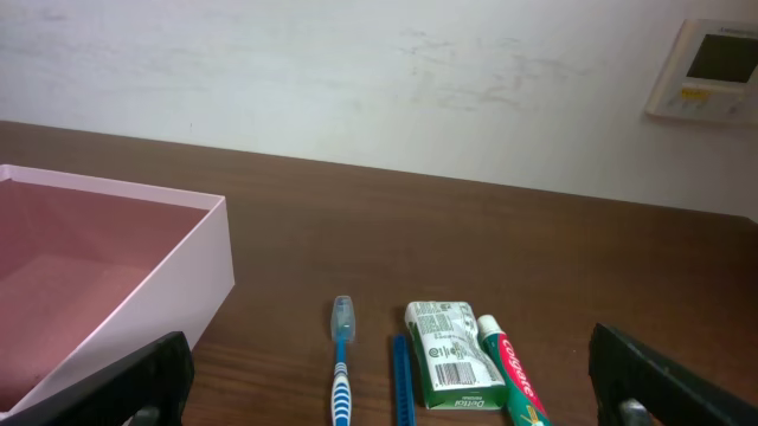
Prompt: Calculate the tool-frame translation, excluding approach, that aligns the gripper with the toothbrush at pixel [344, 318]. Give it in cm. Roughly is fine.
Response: 3 centimeters left, 13 centimeters down

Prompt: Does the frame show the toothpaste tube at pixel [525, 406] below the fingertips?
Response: Yes

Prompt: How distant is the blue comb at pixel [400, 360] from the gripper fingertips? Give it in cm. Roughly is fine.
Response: 21 centimeters

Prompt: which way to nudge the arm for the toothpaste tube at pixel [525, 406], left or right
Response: Right

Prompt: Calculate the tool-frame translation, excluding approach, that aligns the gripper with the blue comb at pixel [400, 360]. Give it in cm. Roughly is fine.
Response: 2 centimeters right, 15 centimeters down

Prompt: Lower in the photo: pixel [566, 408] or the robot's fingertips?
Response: Pixel [566, 408]

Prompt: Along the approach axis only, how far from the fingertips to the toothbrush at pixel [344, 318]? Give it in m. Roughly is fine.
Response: 0.17 meters

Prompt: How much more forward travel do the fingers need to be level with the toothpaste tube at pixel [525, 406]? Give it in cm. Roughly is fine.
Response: 11 centimeters

